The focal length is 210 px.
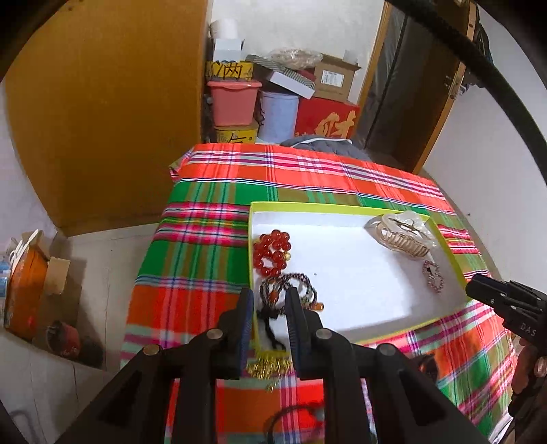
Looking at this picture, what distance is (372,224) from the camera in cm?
25.2

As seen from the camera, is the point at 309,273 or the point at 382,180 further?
the point at 382,180

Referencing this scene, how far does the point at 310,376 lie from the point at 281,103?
985 millimetres

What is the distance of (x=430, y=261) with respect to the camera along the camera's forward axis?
0.798 feet

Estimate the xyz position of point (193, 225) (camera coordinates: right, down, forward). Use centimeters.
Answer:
(-8.8, -1.5, 22.6)

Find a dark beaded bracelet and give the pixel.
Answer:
(312, 292)

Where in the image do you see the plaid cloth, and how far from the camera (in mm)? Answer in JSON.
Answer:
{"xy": [205, 239], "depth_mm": 216}

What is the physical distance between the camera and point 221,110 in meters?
0.727

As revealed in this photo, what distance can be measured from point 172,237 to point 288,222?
131 millimetres

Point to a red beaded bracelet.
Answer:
(273,252)

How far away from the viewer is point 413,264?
23.3 centimetres

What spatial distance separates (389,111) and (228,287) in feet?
6.581

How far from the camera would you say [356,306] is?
188mm

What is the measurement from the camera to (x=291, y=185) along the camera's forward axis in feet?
0.985

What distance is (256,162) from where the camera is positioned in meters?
0.327

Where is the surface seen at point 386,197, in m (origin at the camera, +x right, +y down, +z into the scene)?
(0.200, -0.071, 0.323)

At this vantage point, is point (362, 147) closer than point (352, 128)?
No

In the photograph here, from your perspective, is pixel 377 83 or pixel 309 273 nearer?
pixel 309 273

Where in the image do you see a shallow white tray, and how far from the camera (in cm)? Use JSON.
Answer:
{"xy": [342, 301], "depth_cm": 19.0}

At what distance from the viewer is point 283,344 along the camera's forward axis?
157 mm

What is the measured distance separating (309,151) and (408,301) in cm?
31.0
